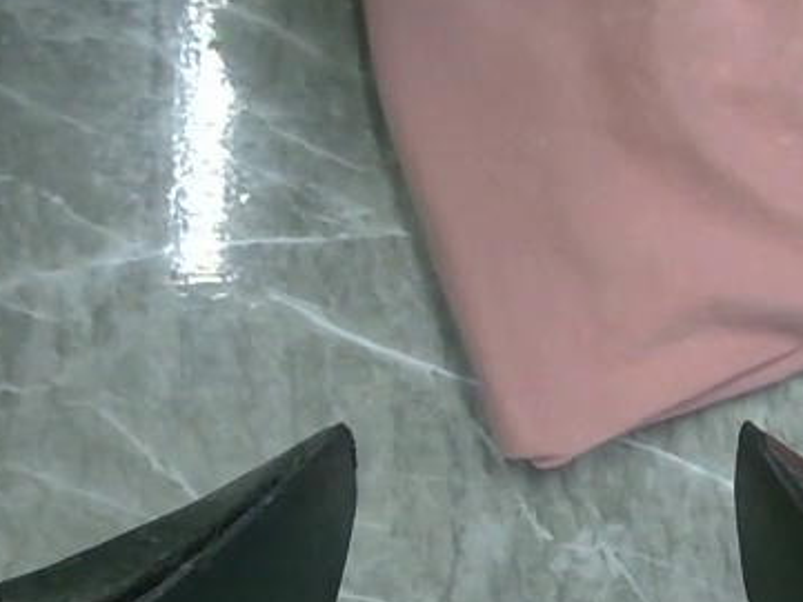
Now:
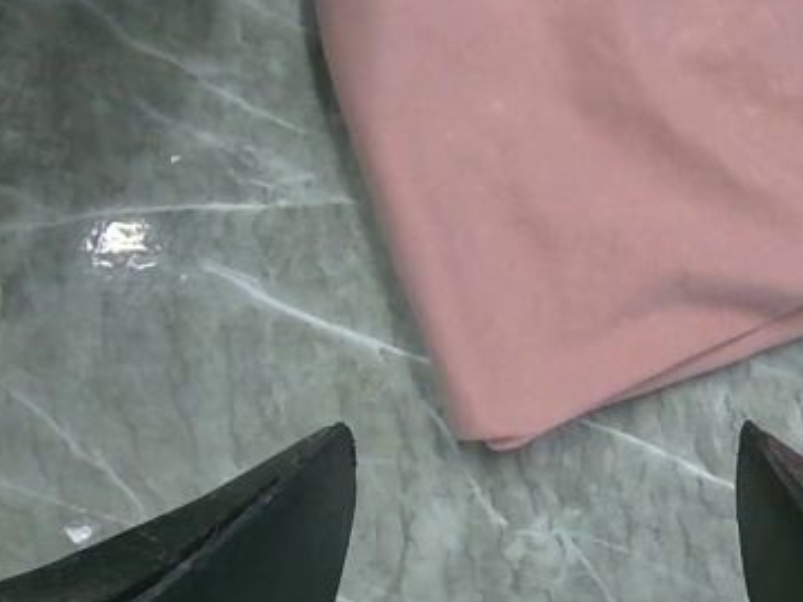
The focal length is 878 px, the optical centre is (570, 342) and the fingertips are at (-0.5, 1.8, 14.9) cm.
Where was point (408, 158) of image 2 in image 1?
[456, 192]
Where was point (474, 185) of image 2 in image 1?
[517, 215]
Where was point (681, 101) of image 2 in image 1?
[717, 132]
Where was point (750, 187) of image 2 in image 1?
[784, 214]
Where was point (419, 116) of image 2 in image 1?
[466, 152]
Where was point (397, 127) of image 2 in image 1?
[445, 163]
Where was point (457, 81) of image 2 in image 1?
[500, 116]
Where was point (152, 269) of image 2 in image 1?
[224, 299]
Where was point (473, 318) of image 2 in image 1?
[518, 342]
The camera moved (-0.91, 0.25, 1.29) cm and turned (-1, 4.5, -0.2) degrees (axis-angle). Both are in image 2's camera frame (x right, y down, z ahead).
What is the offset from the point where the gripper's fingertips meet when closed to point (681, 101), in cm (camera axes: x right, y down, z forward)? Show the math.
Match in image 1: (717, 132)
Lens distortion: small
Corrected for the turn = (717, 132) rotated by (1, -4.5, 0.2) degrees = (648, 118)
Disparity in x = 648 - 681 = -33 px
Pixels from centre = 648 - 570 = 78 px
Depth = (focal length · move right - pixels from centre · move ahead) / disparity = (878 · (-0.91) - 78 · 1.29) / (-33) = (-798.98 - 100.62) / (-33) = -899.6 / (-33) = 27.3 cm
Right of the camera = (x - centre x) · depth / focal length = (681 - 570) · 27.3 / 878 = 3.5 cm
Down from the camera = (y - centre y) · depth / focal length = (101 - 342) · 27.3 / 878 = -7.5 cm
Offset = (right, down, depth) - fingertips = (3.5, -7.5, 27.3) - (-0.5, 1.8, 14.9) = (4.0, -9.3, 12.4) cm
If I closed now, would that point be between the fingertips? no
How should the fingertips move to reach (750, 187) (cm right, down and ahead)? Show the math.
Match in image 1: (784, 214)
Lens distortion: small
Corrected for the turn = (784, 214) rotated by (1, -4.5, 0.2) degrees = (713, 201)
Disparity in x = 713 - 750 = -37 px
Pixels from centre = 713 - 570 = 143 px
Depth = (focal length · move right - pixels from centre · move ahead) / disparity = (878 · (-0.91) - 143 · 1.29) / (-37) = (-798.98 - 184.47) / (-37) = -983.45 / (-37) = 26.6 cm
Right of the camera = (x - centre x) · depth / focal length = (750 - 570) · 26.6 / 878 = 5.5 cm
Down from the camera = (y - centre y) · depth / focal length = (187 - 342) · 26.6 / 878 = -4.7 cm
Offset = (right, down, depth) - fingertips = (5.5, -4.7, 26.6) - (-0.5, 1.8, 14.9) = (6.0, -6.5, 11.7) cm
If I closed now, would that point be between the fingertips? no
